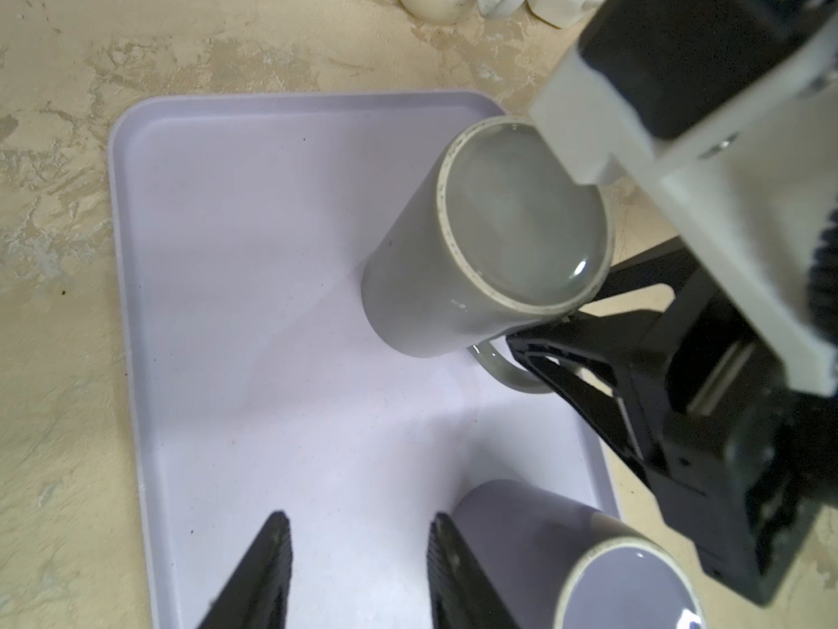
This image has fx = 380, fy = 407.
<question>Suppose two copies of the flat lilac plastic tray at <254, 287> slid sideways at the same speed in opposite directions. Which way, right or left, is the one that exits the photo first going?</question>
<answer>Left.</answer>
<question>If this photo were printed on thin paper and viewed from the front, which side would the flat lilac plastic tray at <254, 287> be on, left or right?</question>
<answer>Left.</answer>
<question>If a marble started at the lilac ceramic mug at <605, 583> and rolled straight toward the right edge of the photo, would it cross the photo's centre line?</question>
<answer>No.</answer>
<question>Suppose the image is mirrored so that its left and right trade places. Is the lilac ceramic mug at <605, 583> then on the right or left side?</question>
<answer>Left.</answer>
